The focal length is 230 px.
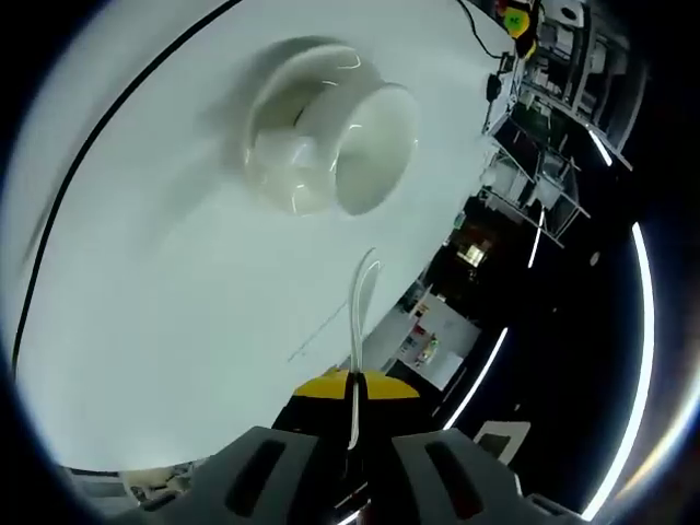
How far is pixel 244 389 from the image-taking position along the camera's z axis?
1.187 feet

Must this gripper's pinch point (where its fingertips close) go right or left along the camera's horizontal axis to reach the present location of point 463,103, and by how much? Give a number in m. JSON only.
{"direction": "right", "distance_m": 0.231}

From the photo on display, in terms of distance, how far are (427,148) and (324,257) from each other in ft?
0.90

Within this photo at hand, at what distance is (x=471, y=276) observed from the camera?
16.768 feet

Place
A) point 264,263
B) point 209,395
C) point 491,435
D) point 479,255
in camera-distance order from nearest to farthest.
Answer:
point 264,263 < point 209,395 < point 491,435 < point 479,255

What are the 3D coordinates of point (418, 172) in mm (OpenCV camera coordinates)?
(123, -178, 410)

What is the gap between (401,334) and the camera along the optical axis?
1.27 metres

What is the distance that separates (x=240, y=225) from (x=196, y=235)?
0.134 ft

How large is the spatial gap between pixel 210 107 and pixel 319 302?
1.147 feet

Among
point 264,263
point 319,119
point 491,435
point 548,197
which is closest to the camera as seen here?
point 319,119

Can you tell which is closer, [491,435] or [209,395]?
[209,395]

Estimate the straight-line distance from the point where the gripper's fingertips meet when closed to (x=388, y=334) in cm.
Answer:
118.7

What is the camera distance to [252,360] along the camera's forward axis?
1.068 feet

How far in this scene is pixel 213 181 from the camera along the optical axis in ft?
0.44

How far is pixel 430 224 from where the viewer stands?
0.74 m

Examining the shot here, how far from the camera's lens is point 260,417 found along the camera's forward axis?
55.8 cm

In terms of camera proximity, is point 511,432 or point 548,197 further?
point 548,197

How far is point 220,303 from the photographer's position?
0.21m

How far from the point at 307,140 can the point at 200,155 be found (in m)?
0.07

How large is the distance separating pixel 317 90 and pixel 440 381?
4.71 metres

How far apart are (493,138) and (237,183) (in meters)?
0.85

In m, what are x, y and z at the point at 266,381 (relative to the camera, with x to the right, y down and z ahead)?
(-0.189, 0.250, 0.423)

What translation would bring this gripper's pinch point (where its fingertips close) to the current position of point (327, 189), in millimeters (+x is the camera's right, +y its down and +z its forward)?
(-27, -98, 0)

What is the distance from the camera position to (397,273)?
0.77 m

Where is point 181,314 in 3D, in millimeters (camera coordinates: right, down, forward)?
(-161, 46, 166)

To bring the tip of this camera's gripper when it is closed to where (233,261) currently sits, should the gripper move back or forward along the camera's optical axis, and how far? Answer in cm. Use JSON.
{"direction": "forward", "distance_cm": 6.5}
